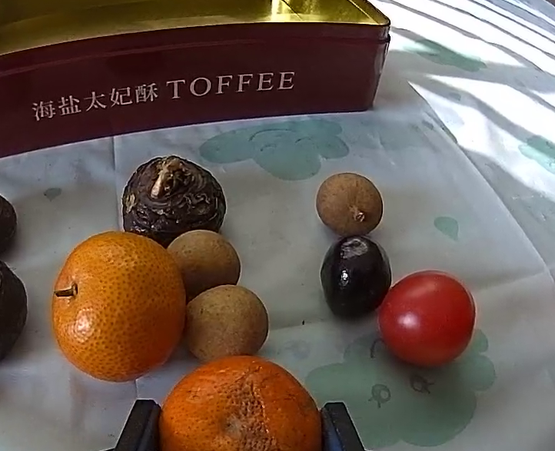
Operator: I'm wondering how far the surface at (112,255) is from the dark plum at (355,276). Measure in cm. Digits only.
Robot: 7.4
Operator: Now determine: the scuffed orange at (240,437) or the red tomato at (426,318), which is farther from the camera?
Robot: red tomato
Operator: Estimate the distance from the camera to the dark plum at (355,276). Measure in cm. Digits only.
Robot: 14.8
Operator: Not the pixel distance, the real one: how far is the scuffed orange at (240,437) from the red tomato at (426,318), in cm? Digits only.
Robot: 6.9
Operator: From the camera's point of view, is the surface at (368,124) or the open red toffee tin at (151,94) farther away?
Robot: surface at (368,124)
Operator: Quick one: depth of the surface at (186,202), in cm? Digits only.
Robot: 15.9
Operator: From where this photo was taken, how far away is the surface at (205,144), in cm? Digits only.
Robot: 21.2
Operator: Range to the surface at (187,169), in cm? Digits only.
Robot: 16.4
